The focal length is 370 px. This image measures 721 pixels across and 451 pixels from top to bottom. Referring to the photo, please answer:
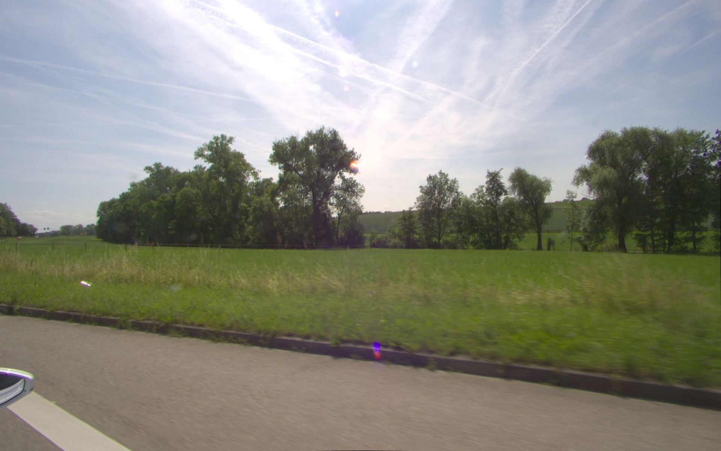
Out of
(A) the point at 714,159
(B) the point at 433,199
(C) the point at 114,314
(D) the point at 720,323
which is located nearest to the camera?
(D) the point at 720,323

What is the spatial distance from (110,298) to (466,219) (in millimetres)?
73047

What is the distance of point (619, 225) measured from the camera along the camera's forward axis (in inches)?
2304

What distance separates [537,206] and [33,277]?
7187 centimetres

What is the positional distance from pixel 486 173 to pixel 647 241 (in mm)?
28900

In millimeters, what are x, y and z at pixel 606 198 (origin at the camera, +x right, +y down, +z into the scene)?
(39389, -5188, 59221)

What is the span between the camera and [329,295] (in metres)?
7.05

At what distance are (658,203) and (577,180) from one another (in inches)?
454

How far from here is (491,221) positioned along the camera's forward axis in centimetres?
7791

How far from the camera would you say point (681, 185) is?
2138 inches

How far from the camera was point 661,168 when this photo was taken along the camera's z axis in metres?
55.9

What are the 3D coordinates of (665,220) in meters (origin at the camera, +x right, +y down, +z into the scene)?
(44.63, -1.71, 53.94)

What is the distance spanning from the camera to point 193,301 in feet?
21.7

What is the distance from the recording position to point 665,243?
54.9m

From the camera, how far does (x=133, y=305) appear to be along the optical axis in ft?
21.7

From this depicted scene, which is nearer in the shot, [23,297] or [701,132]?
[23,297]

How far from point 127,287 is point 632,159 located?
68.4 meters

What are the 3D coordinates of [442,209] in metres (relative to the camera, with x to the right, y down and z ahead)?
(17.48, -4.65, 78.89)

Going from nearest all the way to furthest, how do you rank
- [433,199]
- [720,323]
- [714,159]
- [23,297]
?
[720,323], [23,297], [714,159], [433,199]

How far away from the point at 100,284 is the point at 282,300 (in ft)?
16.0

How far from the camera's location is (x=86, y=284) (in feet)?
29.3

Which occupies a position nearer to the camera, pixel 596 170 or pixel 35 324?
pixel 35 324

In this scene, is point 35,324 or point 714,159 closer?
point 35,324
